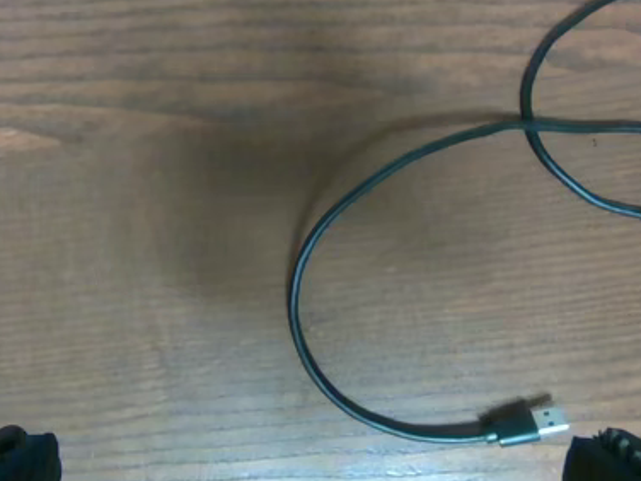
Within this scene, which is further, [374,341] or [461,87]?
[461,87]

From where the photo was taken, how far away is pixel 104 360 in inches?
9.89

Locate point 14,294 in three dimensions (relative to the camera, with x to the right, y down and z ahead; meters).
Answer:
(-0.143, 0.025, 0.256)

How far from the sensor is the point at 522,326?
0.255 meters

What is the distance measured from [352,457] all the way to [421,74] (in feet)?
0.606

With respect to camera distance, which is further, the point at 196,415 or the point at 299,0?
the point at 299,0

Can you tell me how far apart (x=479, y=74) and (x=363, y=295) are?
0.404 ft

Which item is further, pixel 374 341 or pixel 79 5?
pixel 79 5

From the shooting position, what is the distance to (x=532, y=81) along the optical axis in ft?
0.900

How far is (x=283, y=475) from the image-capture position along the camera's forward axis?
0.799 ft

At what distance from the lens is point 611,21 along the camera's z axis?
280 mm

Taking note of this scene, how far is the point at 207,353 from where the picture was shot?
0.827 feet

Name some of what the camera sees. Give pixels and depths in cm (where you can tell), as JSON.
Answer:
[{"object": "black cable", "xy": [294, 307]}, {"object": "black plug", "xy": [529, 420], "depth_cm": 24.3}]

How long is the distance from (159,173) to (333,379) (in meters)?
0.127

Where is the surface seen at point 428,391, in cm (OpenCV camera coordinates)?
(4.9, 6.9, 25.0)

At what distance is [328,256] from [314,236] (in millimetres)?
12

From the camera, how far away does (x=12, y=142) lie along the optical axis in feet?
0.878

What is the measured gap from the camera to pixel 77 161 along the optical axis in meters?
0.266
